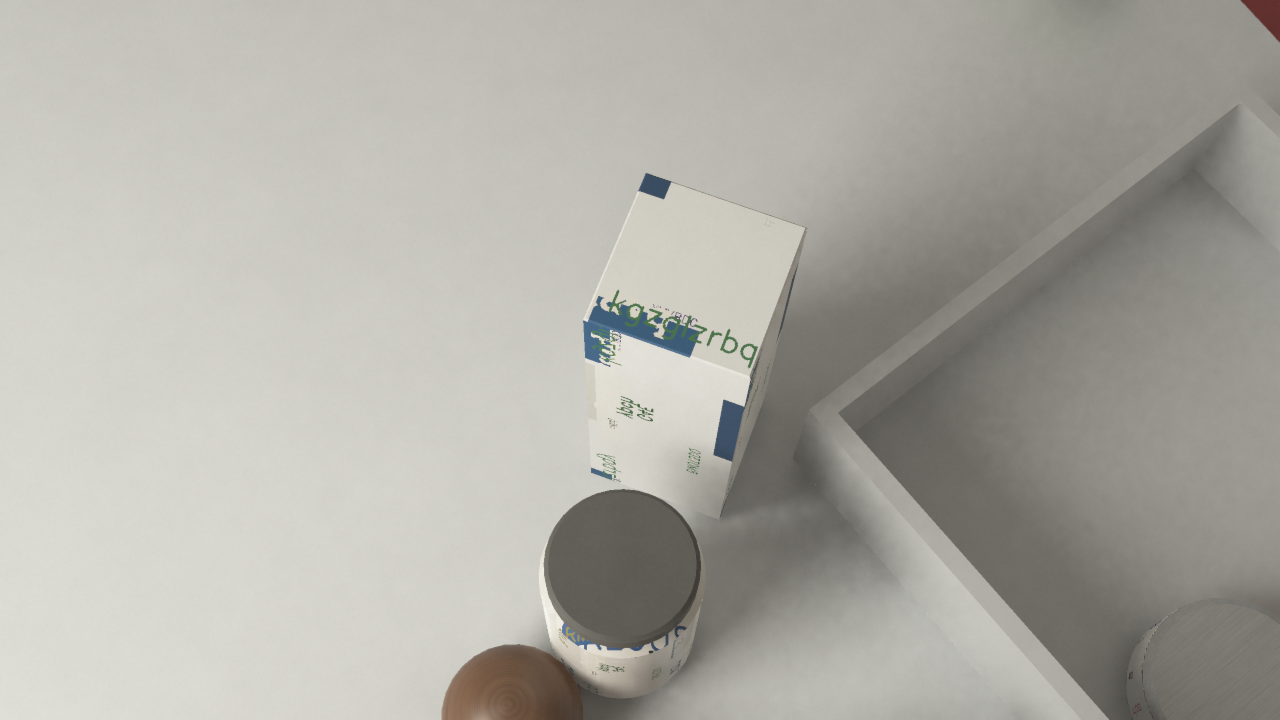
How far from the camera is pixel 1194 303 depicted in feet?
2.788

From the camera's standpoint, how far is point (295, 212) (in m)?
0.866

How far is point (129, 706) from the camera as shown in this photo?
2.510 ft

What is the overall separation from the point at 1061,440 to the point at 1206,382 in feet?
0.288

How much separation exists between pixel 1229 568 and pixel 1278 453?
0.071 metres

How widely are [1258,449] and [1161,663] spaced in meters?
0.147

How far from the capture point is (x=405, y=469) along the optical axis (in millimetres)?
812

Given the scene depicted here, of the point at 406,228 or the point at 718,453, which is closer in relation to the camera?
the point at 718,453

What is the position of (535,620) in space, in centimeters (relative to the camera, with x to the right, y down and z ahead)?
(-5.3, 13.1, 78.3)

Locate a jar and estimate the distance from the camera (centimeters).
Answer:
(622, 592), 65.7 centimeters

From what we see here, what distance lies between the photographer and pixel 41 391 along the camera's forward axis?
825 mm

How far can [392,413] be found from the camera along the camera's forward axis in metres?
0.823

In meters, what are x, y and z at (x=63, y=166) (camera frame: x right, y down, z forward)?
(-0.325, -0.109, 0.875)

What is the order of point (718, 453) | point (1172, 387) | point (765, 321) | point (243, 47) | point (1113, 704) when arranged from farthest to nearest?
point (243, 47) → point (1172, 387) → point (1113, 704) → point (718, 453) → point (765, 321)

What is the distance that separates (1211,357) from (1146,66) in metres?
0.185

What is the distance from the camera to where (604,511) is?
67.0 cm

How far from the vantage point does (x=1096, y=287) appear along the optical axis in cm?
85.2

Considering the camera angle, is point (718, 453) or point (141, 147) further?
point (141, 147)
